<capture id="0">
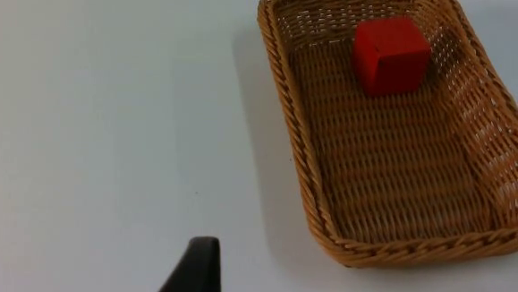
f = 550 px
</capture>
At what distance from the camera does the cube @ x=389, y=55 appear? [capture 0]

47.3 cm

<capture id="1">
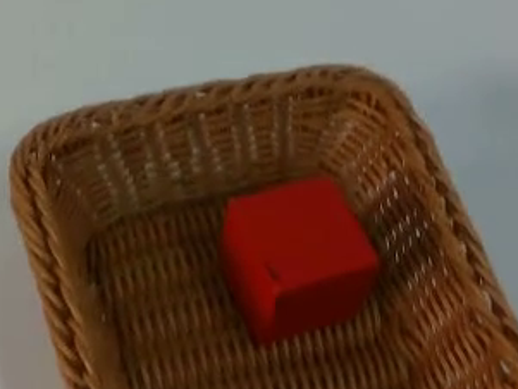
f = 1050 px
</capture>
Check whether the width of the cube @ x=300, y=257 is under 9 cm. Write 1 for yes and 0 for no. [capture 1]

1

